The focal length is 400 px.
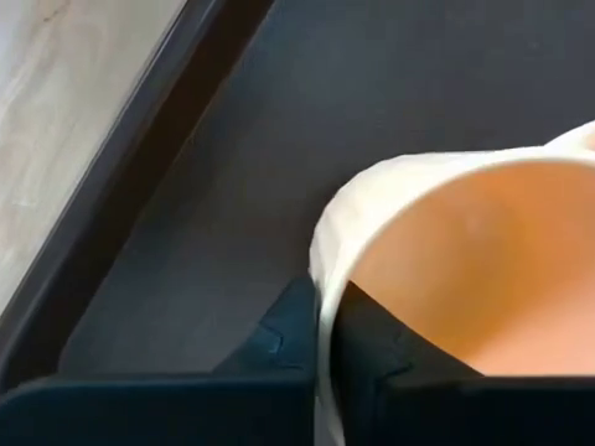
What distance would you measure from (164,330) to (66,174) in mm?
74

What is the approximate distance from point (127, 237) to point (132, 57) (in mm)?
70

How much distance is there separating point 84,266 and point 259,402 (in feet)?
0.449

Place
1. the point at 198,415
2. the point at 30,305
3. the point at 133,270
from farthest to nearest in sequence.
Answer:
the point at 133,270, the point at 30,305, the point at 198,415

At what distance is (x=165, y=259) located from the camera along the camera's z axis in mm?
163

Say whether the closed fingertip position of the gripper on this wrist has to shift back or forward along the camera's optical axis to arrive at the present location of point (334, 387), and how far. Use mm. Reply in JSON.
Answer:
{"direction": "back", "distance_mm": 26}

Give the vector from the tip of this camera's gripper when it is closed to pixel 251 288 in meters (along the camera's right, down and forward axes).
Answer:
(-0.028, 0.008, 0.061)

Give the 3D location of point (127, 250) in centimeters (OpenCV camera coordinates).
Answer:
(-6.9, 1.1, 16.0)

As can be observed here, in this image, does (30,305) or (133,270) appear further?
(133,270)

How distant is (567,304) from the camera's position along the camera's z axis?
0.378 feet

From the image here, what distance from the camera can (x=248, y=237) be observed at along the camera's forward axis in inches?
6.58

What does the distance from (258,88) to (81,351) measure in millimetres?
129

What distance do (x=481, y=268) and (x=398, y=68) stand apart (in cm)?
8.8

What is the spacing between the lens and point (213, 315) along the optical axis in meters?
0.170

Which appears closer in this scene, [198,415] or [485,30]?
[198,415]

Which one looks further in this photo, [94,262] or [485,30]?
[485,30]

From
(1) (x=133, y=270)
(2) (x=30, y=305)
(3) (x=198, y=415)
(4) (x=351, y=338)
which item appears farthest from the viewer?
(1) (x=133, y=270)

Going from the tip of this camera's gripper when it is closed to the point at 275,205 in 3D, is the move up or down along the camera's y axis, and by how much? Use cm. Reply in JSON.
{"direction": "up", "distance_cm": 2.7}

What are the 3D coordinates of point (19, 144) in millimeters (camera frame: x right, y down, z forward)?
(-106, -30, 149)

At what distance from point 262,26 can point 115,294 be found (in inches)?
4.80

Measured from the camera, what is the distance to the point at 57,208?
15.5 centimetres

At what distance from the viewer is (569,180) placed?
88mm

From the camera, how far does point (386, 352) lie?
0.065 metres

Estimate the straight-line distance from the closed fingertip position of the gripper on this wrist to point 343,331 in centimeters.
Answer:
3.3

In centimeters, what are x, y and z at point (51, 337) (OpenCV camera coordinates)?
(-9.5, 4.4, 15.2)

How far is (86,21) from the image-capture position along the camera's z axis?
0.484ft

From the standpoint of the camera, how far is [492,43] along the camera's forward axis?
17.4 centimetres
